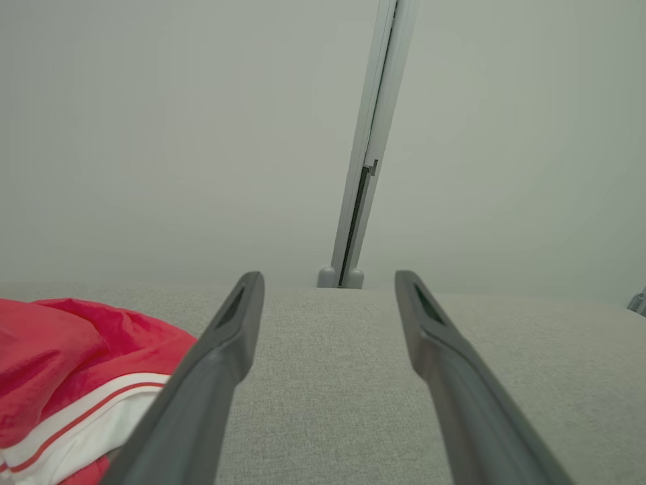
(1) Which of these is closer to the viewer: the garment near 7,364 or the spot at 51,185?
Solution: garment near 7,364
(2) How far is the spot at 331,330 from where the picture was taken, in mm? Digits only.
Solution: 356
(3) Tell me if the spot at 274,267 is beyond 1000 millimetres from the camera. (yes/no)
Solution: No
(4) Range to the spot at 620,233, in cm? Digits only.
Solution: 85.5
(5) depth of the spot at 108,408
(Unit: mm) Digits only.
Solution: 205
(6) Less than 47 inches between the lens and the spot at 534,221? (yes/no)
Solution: Yes
